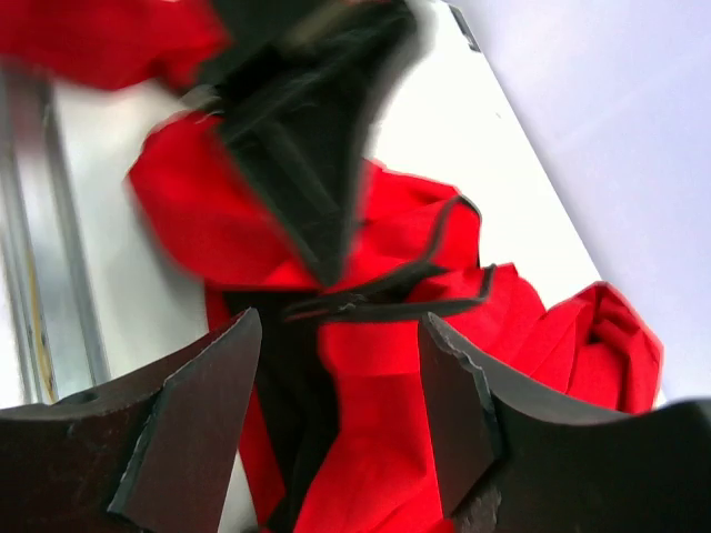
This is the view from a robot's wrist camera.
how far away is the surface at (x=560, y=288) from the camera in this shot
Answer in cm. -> 62.2
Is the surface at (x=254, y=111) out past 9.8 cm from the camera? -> yes
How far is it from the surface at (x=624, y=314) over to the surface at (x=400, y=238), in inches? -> 9.8
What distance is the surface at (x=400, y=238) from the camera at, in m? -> 0.293
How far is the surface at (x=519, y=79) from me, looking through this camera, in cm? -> 77.9
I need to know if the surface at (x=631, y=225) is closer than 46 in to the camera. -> yes
